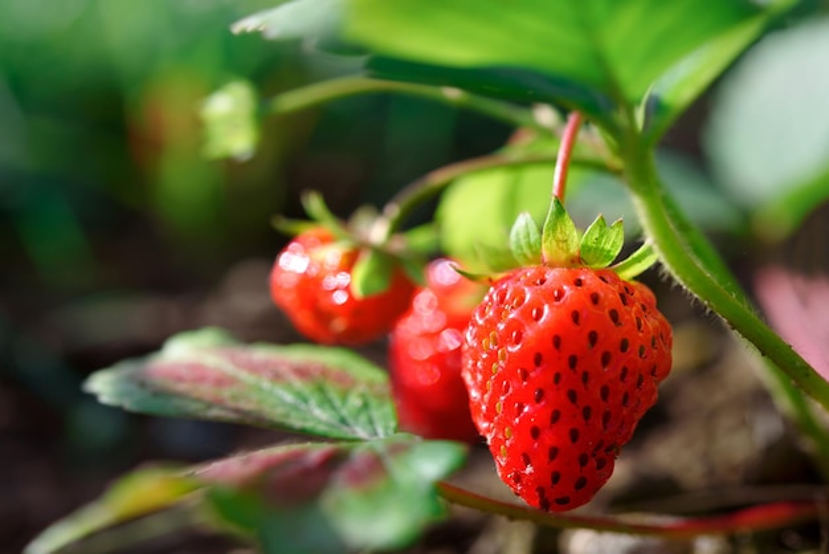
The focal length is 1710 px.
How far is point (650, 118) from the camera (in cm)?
26.8
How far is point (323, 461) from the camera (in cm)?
23.0
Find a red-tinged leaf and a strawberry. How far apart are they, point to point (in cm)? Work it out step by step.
Red-tinged leaf: pixel (254, 385), depth ≈ 27.1 cm
Strawberry: pixel (563, 363), depth ≈ 23.2 cm
Offset in the image plane ≈ 4.6 cm
Depth offset = 27.1 - 23.2 = 3.9 cm
Straight-line distance = √(offset in the image plane² + depth offset²) = √(4.6² + 3.9²) = 6.0 cm
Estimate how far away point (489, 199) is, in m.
0.334
